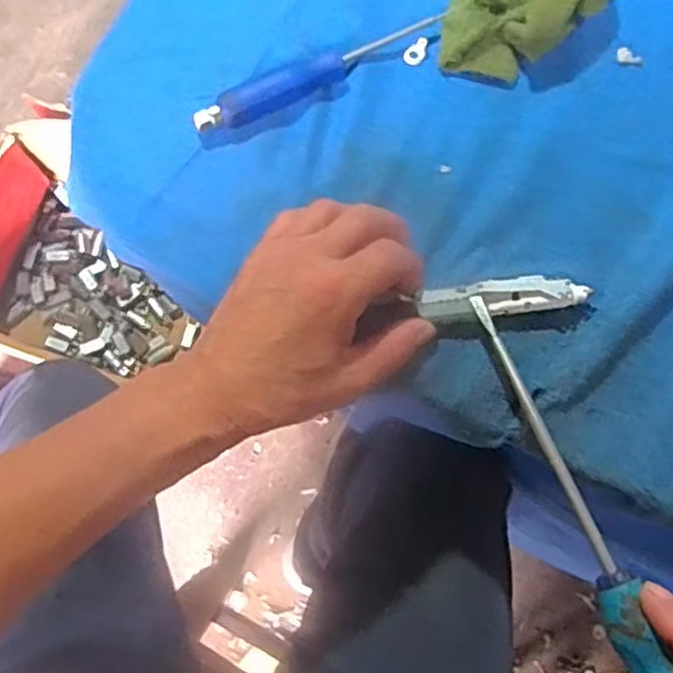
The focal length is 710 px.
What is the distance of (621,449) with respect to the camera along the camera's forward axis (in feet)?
1.216

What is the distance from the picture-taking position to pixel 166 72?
406 millimetres

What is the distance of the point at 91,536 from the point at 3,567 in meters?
0.038

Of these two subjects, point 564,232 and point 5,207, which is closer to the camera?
point 564,232

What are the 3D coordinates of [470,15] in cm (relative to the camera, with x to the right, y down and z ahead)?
(7.7, -18.4, 40.4)

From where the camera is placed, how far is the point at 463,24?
405 mm

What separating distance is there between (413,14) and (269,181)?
0.442 feet

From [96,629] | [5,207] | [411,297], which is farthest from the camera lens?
[5,207]

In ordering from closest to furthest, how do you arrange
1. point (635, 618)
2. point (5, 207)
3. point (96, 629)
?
point (635, 618) → point (96, 629) → point (5, 207)

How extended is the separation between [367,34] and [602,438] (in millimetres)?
263

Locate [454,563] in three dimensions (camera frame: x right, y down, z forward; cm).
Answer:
(8.1, 15.6, 49.3)

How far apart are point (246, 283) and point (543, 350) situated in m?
0.160

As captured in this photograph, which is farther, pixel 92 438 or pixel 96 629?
pixel 96 629

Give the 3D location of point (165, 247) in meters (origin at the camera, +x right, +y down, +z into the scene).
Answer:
(-0.097, -0.051, 0.397)

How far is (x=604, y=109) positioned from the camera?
0.410 metres

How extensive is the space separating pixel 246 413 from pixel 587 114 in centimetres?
26.1

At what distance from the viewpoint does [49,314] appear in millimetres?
1007

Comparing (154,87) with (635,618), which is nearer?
(635,618)

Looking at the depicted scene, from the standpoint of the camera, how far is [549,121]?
1.338 feet

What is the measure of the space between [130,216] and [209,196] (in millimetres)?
46

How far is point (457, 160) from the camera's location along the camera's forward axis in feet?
1.319

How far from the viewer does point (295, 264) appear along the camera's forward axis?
1.125 feet

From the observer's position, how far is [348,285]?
1.090ft
